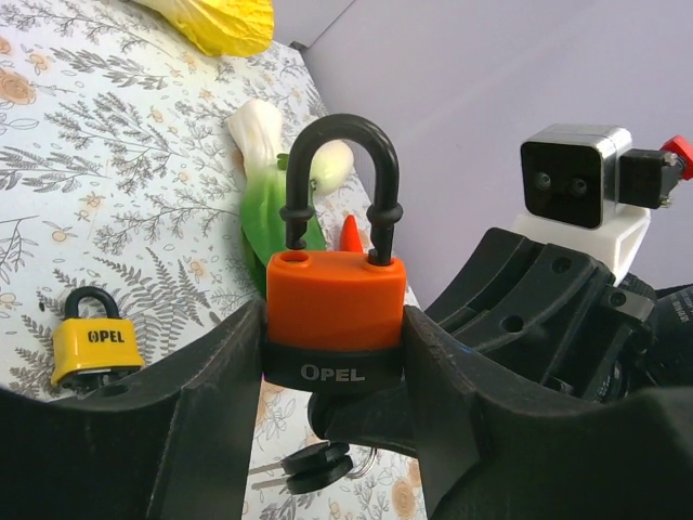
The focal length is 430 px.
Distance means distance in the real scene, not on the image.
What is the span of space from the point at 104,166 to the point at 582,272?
1.139ft

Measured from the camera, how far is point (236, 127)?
0.459 meters

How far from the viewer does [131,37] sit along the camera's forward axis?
1.406ft

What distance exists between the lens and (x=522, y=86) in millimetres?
574

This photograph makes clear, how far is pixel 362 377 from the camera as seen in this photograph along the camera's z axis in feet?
0.427

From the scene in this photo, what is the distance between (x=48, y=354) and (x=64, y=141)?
0.169 m

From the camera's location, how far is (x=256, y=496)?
0.324m

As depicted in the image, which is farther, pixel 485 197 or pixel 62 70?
pixel 485 197

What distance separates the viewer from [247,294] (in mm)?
403

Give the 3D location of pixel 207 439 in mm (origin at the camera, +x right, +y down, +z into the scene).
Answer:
(-27, 36, 87)

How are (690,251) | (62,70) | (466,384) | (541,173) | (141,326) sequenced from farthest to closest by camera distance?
1. (690,251)
2. (62,70)
3. (141,326)
4. (541,173)
5. (466,384)

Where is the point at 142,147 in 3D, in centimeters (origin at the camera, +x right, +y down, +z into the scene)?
(-17.7, -10.5, 38.1)

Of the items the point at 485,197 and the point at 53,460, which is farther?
the point at 485,197

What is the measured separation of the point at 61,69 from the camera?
35.0 cm

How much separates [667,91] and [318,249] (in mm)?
455

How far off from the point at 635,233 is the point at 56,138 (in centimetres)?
38.3

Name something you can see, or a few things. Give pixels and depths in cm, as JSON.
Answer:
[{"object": "yellow padlock", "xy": [96, 348], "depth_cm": 25.5}]

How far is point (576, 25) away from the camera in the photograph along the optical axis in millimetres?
533
